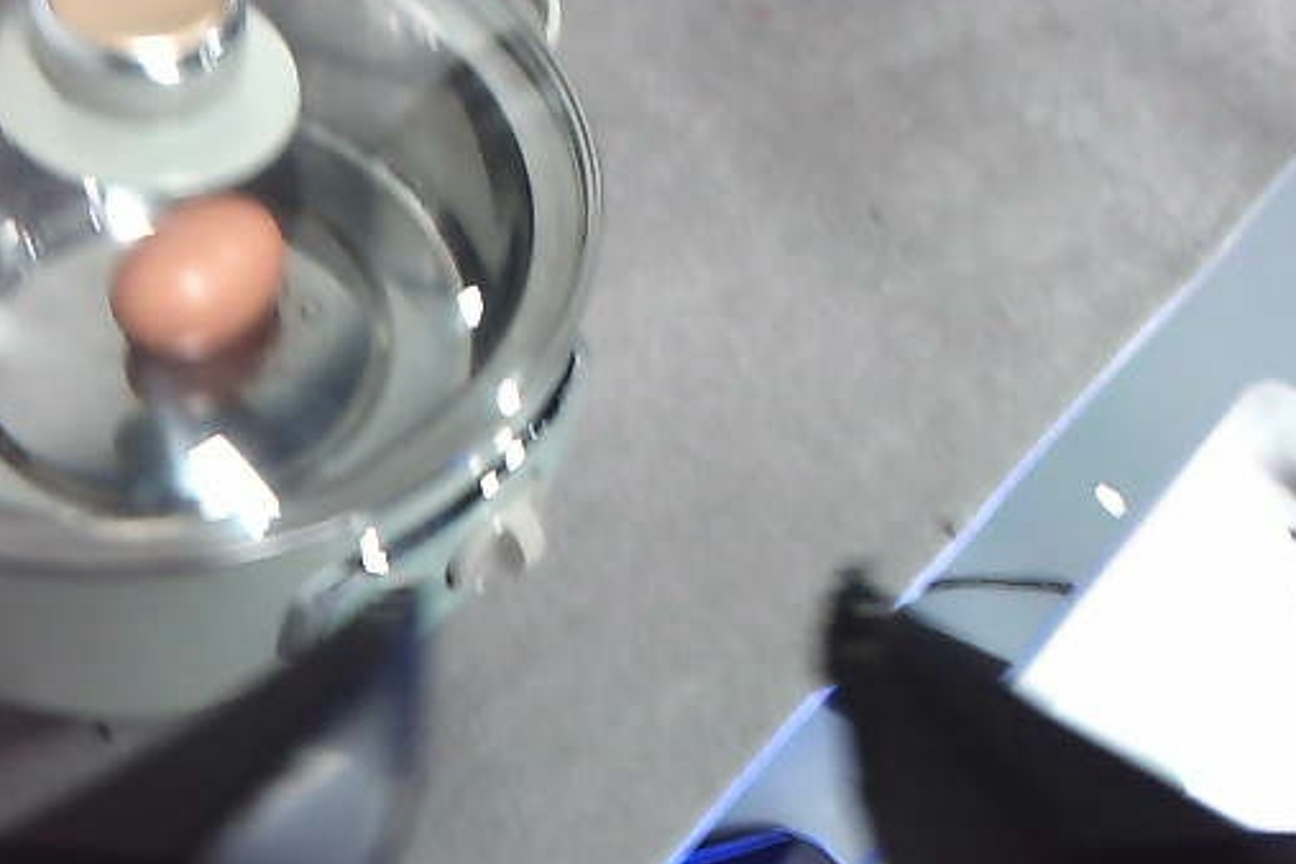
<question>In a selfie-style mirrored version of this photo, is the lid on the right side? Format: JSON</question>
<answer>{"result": "yes"}</answer>
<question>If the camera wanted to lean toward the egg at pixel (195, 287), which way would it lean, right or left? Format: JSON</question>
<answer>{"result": "left"}</answer>
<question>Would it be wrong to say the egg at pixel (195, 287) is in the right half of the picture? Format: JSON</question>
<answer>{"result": "yes"}</answer>
